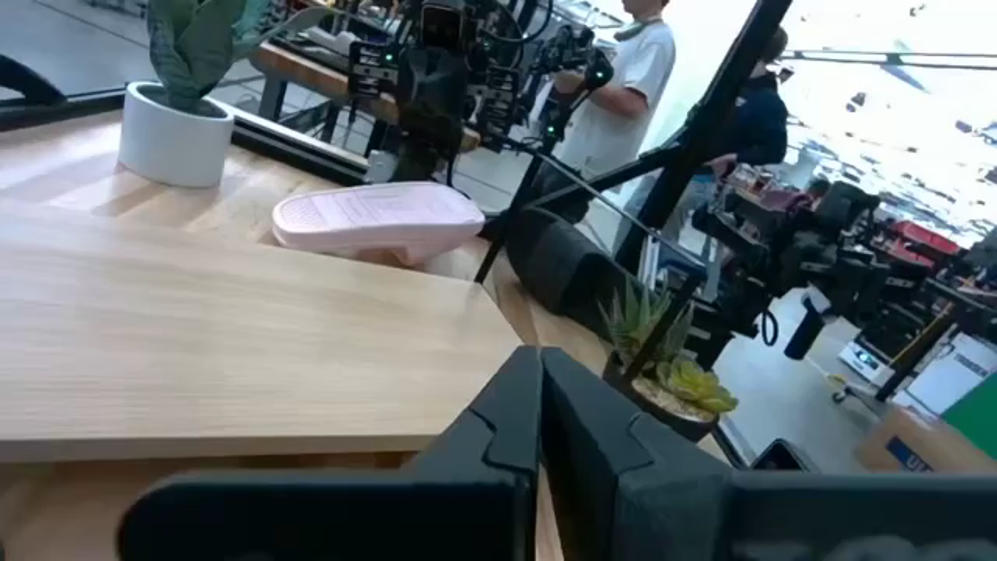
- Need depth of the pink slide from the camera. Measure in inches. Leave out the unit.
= 21
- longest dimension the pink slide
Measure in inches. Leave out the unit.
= 9
